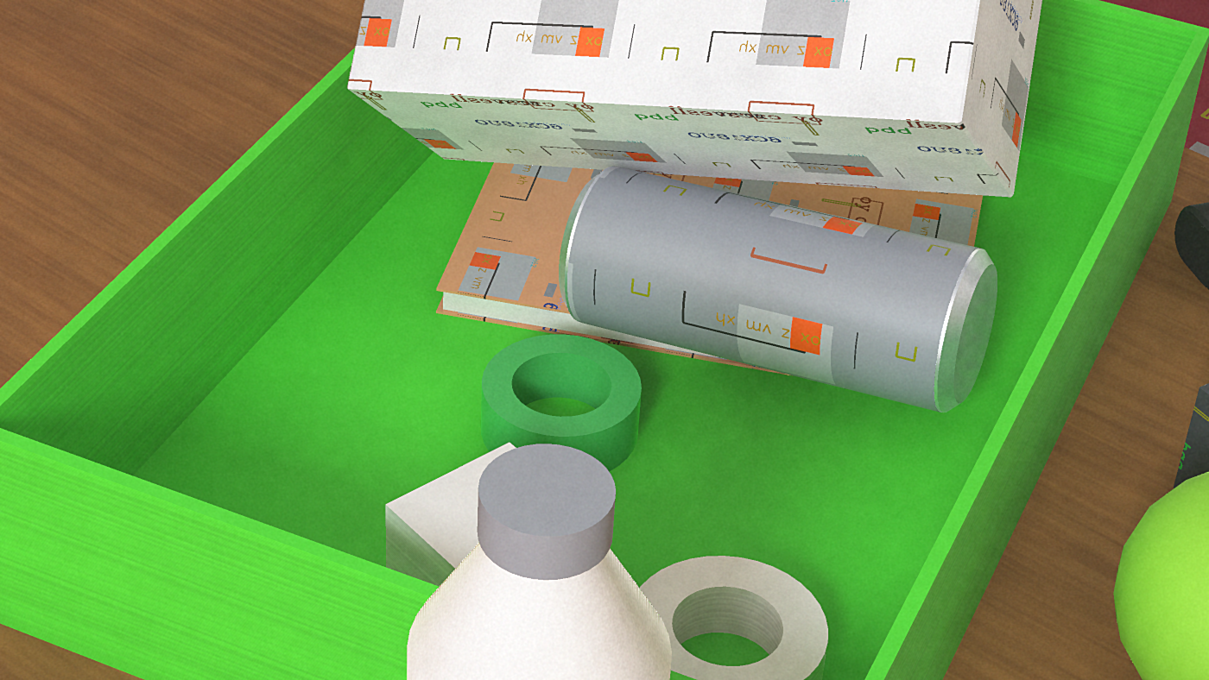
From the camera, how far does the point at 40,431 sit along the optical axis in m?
0.707

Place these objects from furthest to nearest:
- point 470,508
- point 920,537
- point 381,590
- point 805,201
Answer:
point 805,201
point 920,537
point 470,508
point 381,590

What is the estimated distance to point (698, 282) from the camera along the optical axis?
774 mm

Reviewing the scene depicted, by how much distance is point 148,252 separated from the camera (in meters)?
0.741

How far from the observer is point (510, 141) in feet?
2.647

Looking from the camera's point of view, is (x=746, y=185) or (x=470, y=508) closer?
(x=470, y=508)

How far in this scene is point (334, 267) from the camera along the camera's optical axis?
85.9cm

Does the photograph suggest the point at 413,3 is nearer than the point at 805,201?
Yes

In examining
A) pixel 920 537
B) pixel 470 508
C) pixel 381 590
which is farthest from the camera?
pixel 920 537

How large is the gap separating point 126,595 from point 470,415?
15.2 cm

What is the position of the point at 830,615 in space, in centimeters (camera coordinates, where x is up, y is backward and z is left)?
(-8.3, -73.6, -6.8)

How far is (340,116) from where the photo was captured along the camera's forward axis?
0.832m

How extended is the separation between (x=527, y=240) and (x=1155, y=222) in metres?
0.230

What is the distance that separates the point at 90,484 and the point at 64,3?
1.241 ft

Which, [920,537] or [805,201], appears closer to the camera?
[920,537]

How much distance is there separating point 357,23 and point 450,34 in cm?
23.0

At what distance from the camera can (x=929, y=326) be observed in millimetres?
748

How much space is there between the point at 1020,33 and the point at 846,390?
0.448ft

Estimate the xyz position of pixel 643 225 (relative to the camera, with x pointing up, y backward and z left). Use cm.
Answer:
(3.6, -78.3, -1.3)

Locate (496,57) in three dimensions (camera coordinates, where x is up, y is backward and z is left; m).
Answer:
(0.088, -0.761, 0.034)

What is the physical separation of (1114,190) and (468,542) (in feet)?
1.129

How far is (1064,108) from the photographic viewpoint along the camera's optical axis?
912 mm

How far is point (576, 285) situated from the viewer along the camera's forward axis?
792 mm
